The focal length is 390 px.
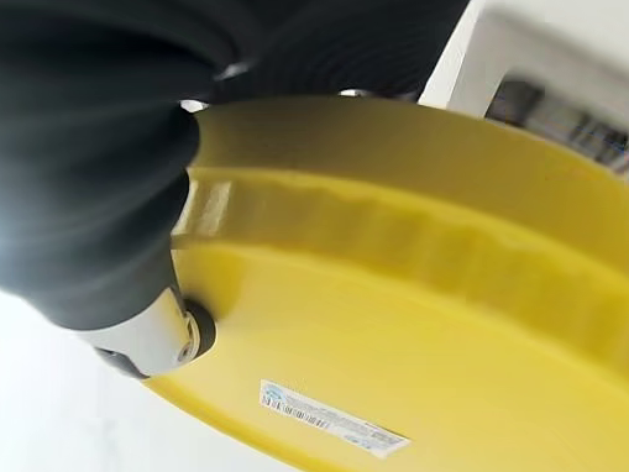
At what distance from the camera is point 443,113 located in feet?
0.263

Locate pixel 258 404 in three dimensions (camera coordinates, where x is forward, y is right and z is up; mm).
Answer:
(174, -26, -78)

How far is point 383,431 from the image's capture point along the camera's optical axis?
0.154 metres

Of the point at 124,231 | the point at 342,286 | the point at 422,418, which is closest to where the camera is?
the point at 124,231

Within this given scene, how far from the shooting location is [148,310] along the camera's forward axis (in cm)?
8.1

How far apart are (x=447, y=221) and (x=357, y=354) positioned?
0.062 m

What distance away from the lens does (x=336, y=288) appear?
0.330ft

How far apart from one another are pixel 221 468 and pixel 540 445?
60.0 centimetres

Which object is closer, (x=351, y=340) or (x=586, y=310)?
(x=586, y=310)

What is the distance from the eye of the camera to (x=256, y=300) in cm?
11.5

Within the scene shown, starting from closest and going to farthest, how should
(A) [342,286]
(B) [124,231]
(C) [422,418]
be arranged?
(B) [124,231] → (A) [342,286] → (C) [422,418]

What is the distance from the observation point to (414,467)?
0.563 ft

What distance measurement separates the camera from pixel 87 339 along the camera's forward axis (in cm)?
8.2

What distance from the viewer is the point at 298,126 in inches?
3.17

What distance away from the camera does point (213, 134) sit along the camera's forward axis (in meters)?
0.086

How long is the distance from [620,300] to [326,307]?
0.203 ft

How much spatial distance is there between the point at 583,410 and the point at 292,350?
8.0cm

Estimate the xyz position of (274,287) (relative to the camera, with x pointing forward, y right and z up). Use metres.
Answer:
(0.108, -0.011, -0.014)

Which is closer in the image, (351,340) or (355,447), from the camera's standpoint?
(351,340)

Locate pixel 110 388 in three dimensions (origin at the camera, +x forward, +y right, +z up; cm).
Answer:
(62.7, -34.5, -25.9)

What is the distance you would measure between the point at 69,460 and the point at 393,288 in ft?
2.626

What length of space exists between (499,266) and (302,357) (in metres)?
0.080

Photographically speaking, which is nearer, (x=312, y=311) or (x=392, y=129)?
(x=392, y=129)
